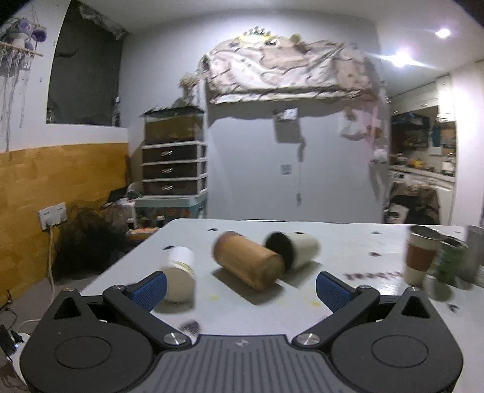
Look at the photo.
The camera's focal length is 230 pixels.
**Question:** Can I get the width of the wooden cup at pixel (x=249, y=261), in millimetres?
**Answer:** 64 mm

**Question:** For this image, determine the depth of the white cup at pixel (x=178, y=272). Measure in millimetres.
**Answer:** 313 mm

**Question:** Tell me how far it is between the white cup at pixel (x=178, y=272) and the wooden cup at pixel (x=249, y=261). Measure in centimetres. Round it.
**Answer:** 11 cm

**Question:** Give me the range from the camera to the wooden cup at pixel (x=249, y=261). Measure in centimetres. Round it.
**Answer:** 35 cm

